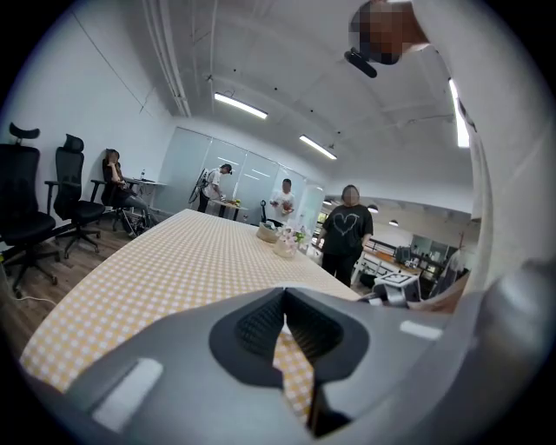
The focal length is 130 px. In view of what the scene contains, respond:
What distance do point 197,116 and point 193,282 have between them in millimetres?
4628

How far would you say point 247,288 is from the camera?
0.328m

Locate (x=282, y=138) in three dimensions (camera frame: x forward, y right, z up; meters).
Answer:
(4.005, 0.089, 2.826)

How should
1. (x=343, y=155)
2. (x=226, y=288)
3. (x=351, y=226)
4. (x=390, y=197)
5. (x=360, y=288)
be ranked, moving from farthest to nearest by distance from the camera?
(x=343, y=155), (x=390, y=197), (x=360, y=288), (x=351, y=226), (x=226, y=288)

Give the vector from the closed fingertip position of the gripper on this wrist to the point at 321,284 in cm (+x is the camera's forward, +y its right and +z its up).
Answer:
(36.9, 15.8, -19.7)

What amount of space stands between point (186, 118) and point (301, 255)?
462.2 cm

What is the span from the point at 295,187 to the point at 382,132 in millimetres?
3189

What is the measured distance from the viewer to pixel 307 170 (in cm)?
465.2

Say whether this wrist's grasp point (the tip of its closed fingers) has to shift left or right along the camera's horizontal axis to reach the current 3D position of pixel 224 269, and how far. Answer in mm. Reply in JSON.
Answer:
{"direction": "left", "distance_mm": 180}

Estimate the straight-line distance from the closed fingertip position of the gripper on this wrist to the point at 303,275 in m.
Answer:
0.456

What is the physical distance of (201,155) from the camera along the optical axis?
10.292 ft

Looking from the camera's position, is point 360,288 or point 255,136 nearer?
point 360,288

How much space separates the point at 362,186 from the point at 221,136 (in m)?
4.683

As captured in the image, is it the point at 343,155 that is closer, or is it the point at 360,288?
the point at 360,288

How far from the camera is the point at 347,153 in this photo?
13.322 feet

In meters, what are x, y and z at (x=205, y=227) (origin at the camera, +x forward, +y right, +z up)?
(0.697, -0.432, -0.032)

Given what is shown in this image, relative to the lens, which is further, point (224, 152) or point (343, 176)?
point (343, 176)

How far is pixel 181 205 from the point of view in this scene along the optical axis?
10.311 feet

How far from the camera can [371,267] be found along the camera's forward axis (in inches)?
122.38

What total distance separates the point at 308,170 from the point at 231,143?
2838 mm

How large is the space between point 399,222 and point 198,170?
26.717ft

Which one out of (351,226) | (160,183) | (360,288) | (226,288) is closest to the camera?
(226,288)

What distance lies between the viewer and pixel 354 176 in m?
4.131

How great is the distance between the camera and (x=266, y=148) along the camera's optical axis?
387.3 cm

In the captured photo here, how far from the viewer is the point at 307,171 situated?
4643 millimetres

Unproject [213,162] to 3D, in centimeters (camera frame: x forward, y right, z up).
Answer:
(332.3, -190.9, 168.5)

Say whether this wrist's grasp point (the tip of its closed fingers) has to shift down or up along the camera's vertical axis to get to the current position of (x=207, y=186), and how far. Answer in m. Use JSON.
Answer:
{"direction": "up", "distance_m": 0.907}
